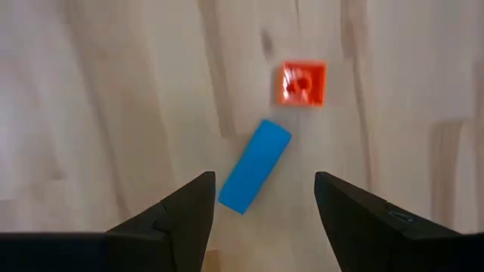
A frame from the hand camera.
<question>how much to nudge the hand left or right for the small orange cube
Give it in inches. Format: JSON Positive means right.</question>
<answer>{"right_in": 1.3}</answer>
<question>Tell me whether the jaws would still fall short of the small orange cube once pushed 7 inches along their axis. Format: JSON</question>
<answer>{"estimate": false}</answer>
